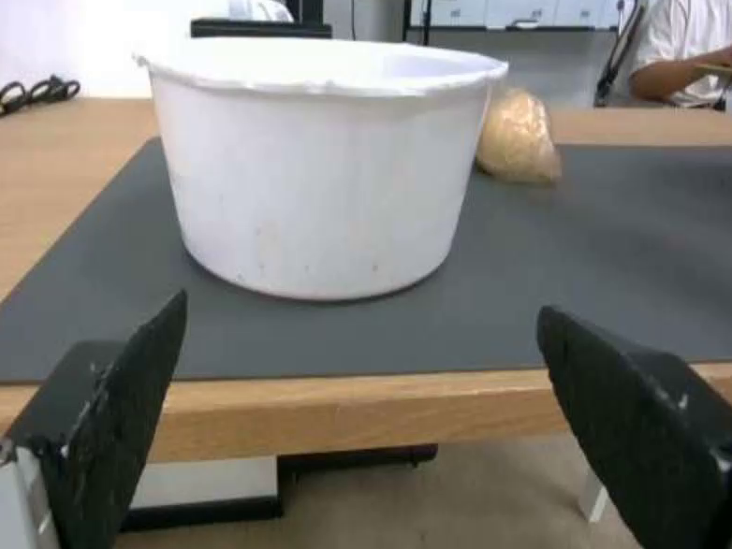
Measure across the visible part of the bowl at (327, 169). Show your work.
True size ≈ 18.5 cm
Edge pixels: (165, 160), (469, 178)
Size in pixels = √((469 − 165)² + (178 − 160)²) = 305 px
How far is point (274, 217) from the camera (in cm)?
24.6
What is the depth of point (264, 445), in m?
0.22
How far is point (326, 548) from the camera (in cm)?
110.5
